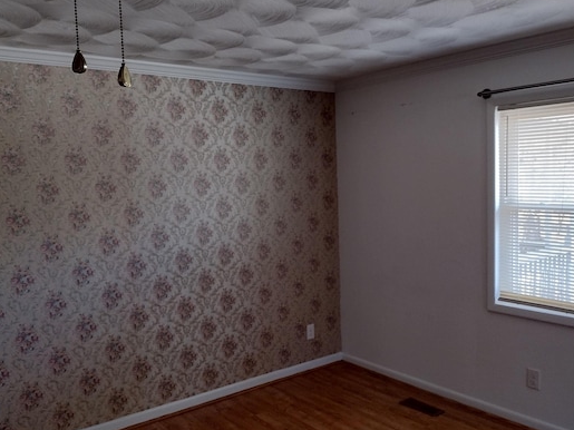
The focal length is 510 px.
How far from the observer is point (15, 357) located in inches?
114

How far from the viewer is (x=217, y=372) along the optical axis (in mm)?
3791

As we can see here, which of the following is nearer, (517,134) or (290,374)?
(517,134)

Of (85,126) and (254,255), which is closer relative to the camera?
(85,126)

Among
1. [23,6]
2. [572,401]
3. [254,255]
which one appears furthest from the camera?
[254,255]

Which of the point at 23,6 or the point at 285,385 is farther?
the point at 285,385

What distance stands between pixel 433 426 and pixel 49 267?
8.55ft

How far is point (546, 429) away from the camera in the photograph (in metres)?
3.22

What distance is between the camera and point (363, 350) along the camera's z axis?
4.41m

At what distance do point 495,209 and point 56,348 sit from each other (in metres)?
2.90

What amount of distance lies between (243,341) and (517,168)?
2272 millimetres

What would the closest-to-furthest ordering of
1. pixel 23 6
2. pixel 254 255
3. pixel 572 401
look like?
1. pixel 23 6
2. pixel 572 401
3. pixel 254 255

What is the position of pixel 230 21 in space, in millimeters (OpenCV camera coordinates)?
(-279, -942, 2514)

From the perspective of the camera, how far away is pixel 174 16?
7.81ft

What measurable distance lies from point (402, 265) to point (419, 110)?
46.4 inches

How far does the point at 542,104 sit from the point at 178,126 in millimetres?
2295

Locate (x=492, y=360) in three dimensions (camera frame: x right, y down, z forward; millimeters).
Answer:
(1370, 975, 3492)

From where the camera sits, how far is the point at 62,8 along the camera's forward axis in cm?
219

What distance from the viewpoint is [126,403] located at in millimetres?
3337

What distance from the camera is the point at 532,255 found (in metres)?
3.29

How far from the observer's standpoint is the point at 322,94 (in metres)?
4.38

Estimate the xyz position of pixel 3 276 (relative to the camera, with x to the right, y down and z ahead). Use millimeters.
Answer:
(-1616, 353, 2845)

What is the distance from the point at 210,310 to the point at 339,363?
1.41 metres
